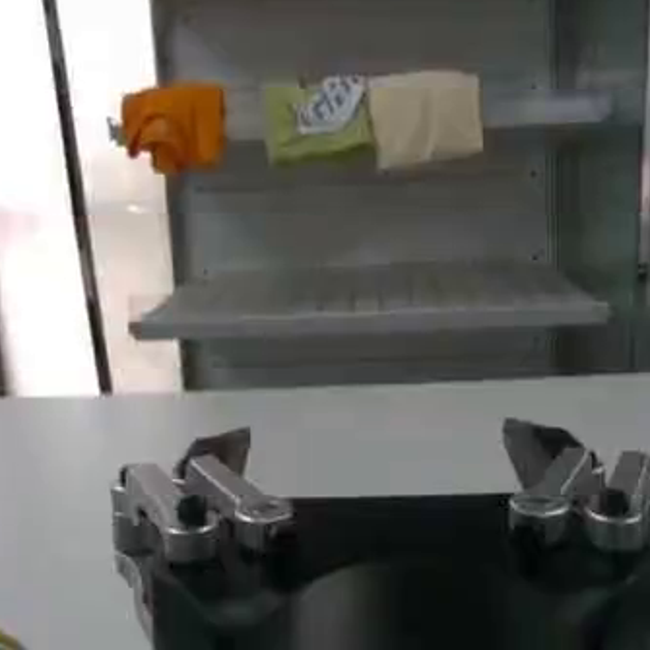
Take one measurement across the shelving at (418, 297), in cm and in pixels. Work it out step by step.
True size ≈ 86.6 cm
Edge pixels: (157, 307), (583, 291)
Size in pixels = sqrt((583 - 157)^2 + (307 - 291)^2) = 426 px
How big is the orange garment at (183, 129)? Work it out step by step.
True size ≈ 18.1 cm
Edge pixels: (123, 129), (222, 129)
Size in pixels = 222 - 123 = 99 px
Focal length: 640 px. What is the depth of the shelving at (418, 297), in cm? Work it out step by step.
Depth = focal length * true size / size in pixels = 640 * 86.6 / 426 = 130.1 cm
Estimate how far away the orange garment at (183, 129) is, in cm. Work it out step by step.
Depth = focal length * true size / size in pixels = 640 * 18.1 / 99 = 117.0 cm
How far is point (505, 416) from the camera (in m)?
0.566
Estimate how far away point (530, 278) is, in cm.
137.5
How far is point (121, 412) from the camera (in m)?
0.607
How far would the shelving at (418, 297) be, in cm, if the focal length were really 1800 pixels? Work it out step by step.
Depth = focal length * true size / size in pixels = 1800 * 86.6 / 426 = 365.9 cm
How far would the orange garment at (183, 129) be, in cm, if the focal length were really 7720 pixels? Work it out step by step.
Depth = focal length * true size / size in pixels = 7720 * 18.1 / 99 = 1411.4 cm
